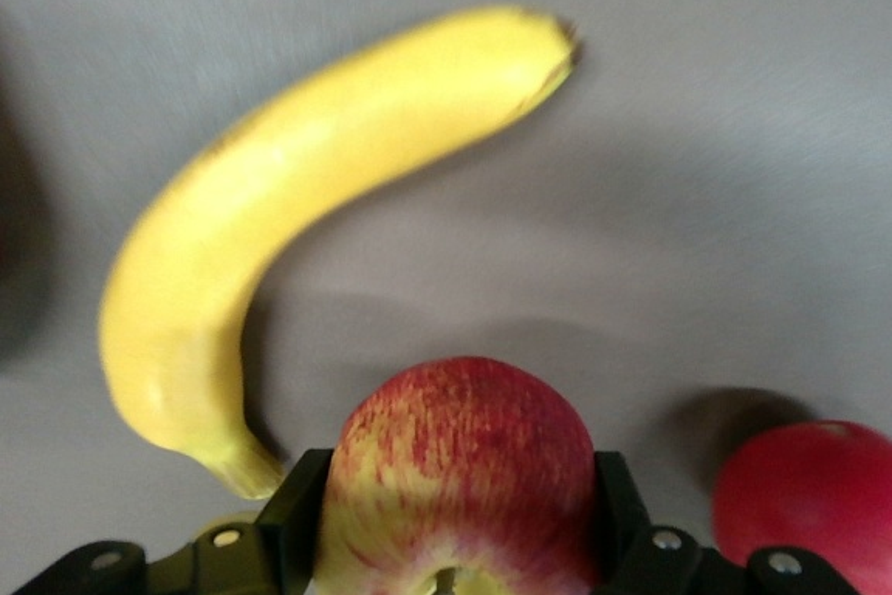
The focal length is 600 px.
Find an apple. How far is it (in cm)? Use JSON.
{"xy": [460, 487], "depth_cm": 12.6}
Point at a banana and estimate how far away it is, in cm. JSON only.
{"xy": [296, 202], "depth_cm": 16.5}
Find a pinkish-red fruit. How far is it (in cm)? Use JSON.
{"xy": [844, 519], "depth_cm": 17.5}
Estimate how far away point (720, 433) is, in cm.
23.3
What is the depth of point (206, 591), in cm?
9.4
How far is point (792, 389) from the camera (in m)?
0.231
